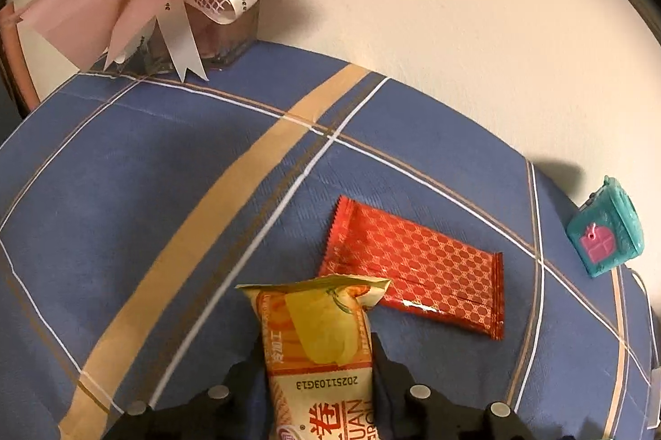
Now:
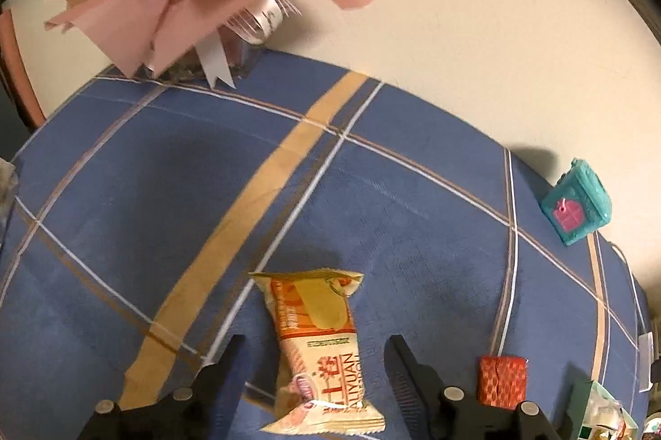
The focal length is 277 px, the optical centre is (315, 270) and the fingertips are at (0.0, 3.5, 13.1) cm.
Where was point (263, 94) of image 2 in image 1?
[240, 88]
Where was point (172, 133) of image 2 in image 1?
[130, 134]
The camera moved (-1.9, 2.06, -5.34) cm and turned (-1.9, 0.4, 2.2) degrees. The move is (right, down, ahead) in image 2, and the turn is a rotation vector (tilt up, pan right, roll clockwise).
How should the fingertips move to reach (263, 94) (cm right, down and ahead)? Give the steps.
Match in image 1: (240, 88)
Lens distortion: too large to triangulate
Depth by eye ≈ 25.7 cm
Right of the camera ≈ -5.8 cm
Down from the camera ≈ -19.4 cm
From the fingertips = (right, down, depth) - fingertips = (-5.8, -19.4, 25.7) - (0.0, 3.5, 13.1) = (-5.8, -22.9, 12.6) cm
Between the fingers? no
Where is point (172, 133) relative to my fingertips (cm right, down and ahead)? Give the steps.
Match in image 1: (130, 134)
Lens distortion: too large to triangulate
Depth by eye ≈ 22.1 cm
Right of the camera ≈ -14.0 cm
Down from the camera ≈ -13.5 cm
From the fingertips = (right, down, depth) - fingertips = (-14.0, -13.5, 22.1) - (0.0, 3.5, 13.1) = (-14.0, -17.0, 9.0) cm
Between the fingers? no
